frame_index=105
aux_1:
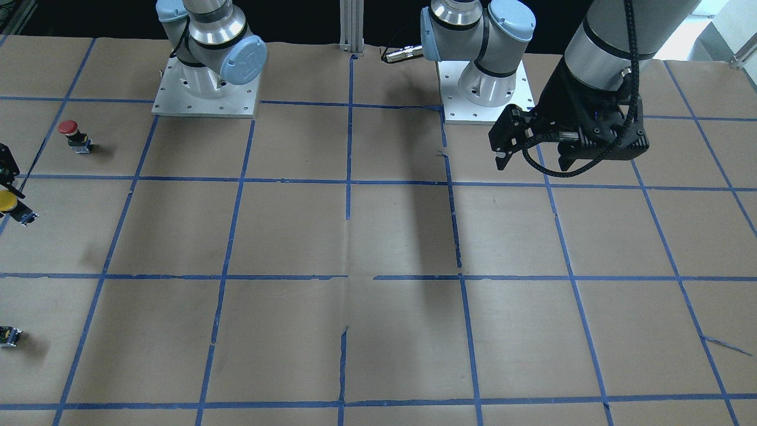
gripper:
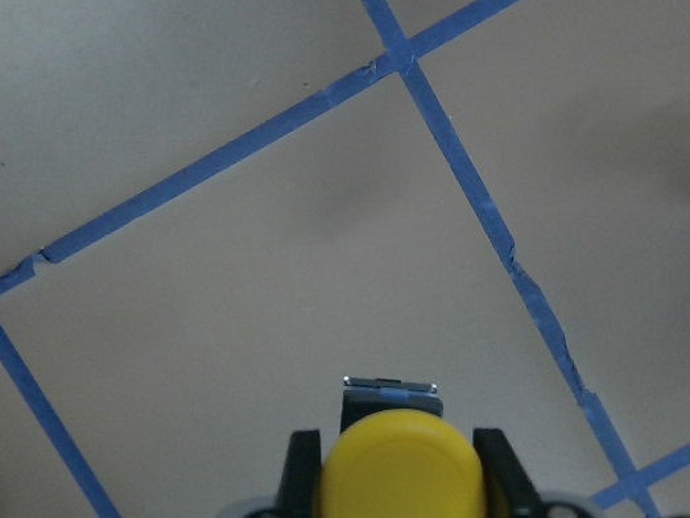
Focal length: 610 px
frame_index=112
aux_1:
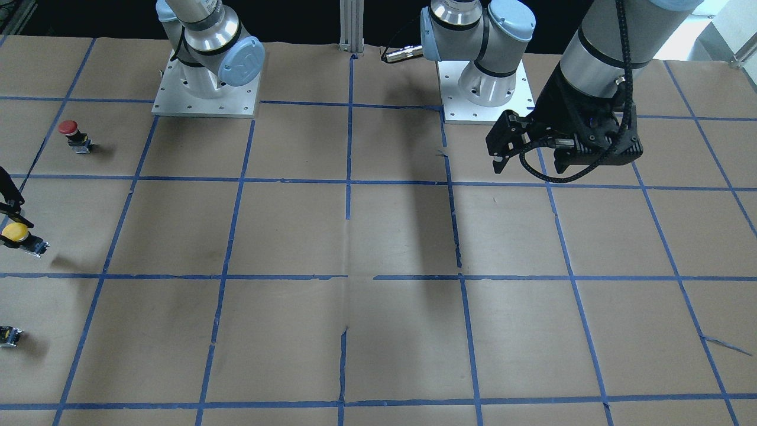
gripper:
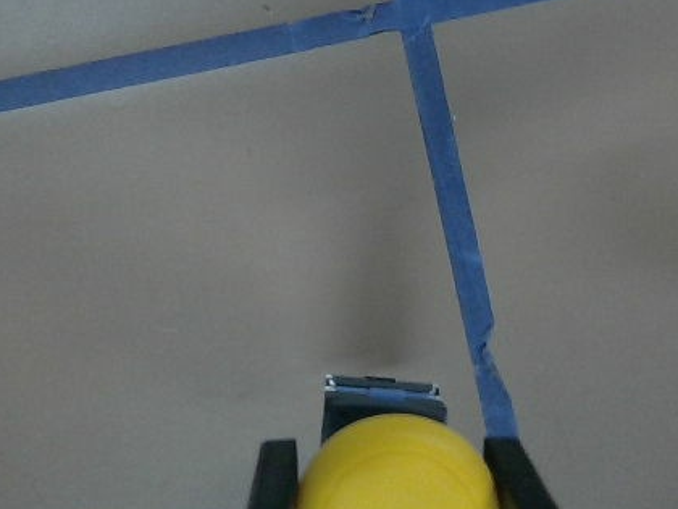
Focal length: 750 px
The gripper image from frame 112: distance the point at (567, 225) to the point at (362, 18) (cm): 9.5
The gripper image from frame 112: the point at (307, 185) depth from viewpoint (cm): 24.2
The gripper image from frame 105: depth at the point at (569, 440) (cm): 30.5
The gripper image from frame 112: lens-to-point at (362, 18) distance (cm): 24.0
